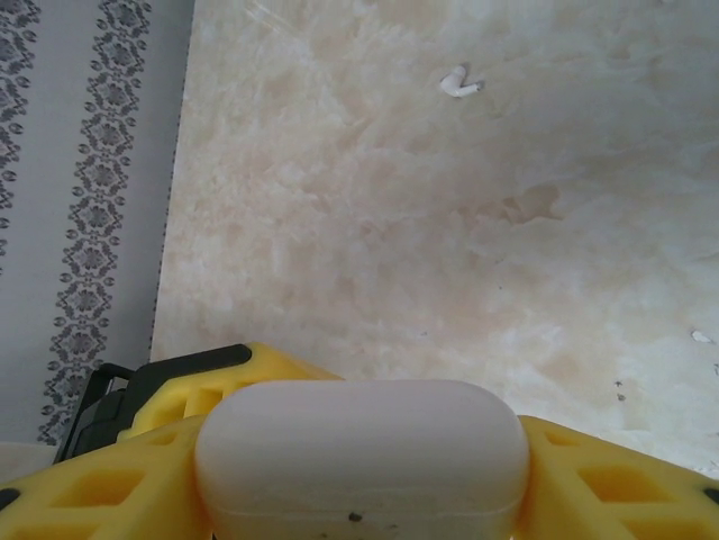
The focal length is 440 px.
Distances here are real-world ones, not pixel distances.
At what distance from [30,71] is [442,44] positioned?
1.733 feet

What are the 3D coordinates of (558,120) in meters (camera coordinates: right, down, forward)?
(0.140, -0.108, 0.309)

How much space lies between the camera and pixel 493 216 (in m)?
0.332

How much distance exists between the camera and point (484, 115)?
1.132 ft

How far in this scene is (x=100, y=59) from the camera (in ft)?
2.040

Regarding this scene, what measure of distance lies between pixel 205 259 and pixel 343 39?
1.012 feet

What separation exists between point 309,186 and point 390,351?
19.4 cm

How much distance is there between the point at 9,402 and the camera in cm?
55.5

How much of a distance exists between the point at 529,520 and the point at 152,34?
2.656ft

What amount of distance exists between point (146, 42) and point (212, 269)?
395mm

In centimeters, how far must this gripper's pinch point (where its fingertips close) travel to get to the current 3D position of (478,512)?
3.0

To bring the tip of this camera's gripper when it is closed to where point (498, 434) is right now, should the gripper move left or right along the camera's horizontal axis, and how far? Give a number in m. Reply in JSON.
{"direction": "right", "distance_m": 0.022}

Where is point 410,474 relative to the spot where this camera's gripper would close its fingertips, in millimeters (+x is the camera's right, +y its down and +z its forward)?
(7, -4, -24)

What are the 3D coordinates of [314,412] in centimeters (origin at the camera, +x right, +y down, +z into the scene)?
(-0.8, 2.3, 7.3)

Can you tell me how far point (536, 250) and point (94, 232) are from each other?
59.6cm

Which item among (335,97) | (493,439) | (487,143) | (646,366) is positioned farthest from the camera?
(335,97)

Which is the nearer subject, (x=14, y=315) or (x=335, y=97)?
(x=335, y=97)

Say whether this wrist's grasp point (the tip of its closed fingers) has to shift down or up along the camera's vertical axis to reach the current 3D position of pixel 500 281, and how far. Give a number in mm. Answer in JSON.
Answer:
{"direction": "up", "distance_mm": 30}

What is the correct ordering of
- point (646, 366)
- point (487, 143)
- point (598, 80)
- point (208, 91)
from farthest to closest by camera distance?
1. point (208, 91)
2. point (487, 143)
3. point (598, 80)
4. point (646, 366)

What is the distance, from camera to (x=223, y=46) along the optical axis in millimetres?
595

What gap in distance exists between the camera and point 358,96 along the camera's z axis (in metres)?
0.429

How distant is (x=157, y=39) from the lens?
0.684 meters

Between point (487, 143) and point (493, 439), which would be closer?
point (493, 439)

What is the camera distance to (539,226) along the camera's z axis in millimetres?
310

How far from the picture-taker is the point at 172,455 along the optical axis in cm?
7.4

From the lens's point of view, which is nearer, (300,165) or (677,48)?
(677,48)

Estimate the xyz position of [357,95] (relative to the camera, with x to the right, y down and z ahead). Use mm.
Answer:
(-2, -175, 430)
